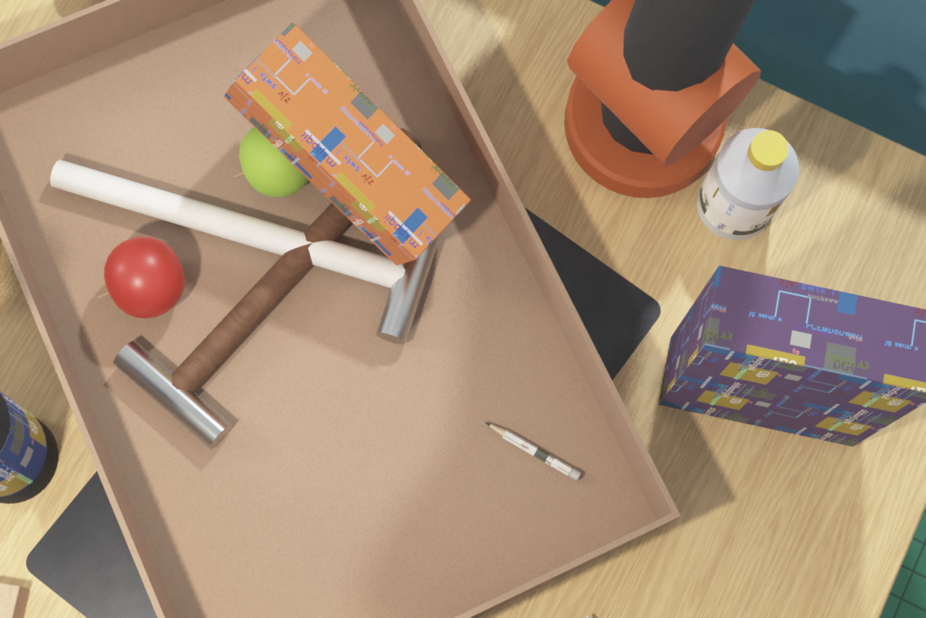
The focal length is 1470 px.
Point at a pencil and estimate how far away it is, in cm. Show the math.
Pixel: (537, 452)
Edges: (485, 422), (578, 476)
Span in the image = √((578 − 485)² + (476 − 422)²) = 108 px
True span ≈ 9.0 cm
Distance from the camera = focal length × true span / span in the image = 1470 × 9.0 / 108 = 122.5 cm
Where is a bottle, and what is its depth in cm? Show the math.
Pixel: (747, 184)
Edges: (712, 165), (782, 202)
Span in the image = √((782 − 712)² + (202 − 165)²) = 79 px
True span ≈ 6.4 cm
Distance from the camera = focal length × true span / span in the image = 1470 × 6.4 / 79 = 119.1 cm
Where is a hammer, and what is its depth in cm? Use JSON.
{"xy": [262, 238], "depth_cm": 126.0}
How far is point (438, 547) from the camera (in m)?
1.220
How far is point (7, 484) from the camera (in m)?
1.150
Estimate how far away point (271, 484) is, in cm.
122.9
